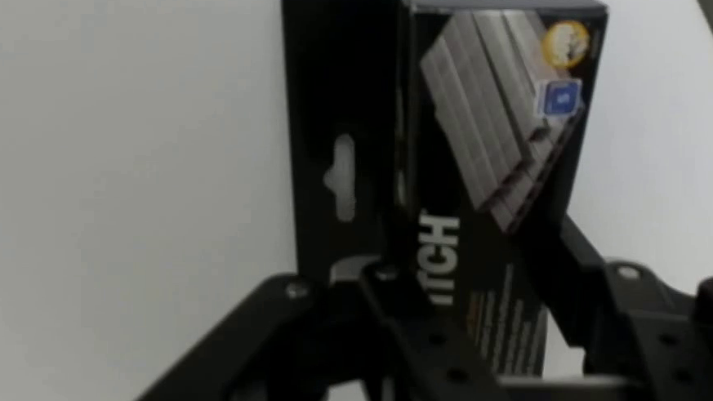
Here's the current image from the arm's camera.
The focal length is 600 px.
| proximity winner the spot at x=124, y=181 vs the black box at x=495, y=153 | the black box at x=495, y=153 |
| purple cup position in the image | can't see any purple cup |
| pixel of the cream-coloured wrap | not found |
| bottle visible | no |
